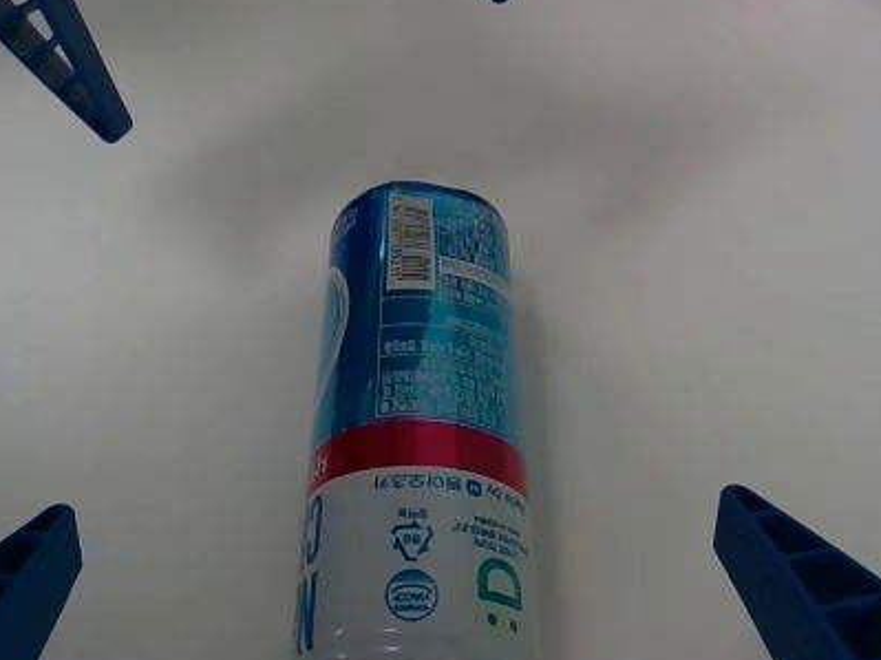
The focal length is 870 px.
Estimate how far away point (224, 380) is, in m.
0.265
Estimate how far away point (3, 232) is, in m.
0.314
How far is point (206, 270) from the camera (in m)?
0.294
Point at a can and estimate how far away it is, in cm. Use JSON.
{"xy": [414, 557], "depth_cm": 17.4}
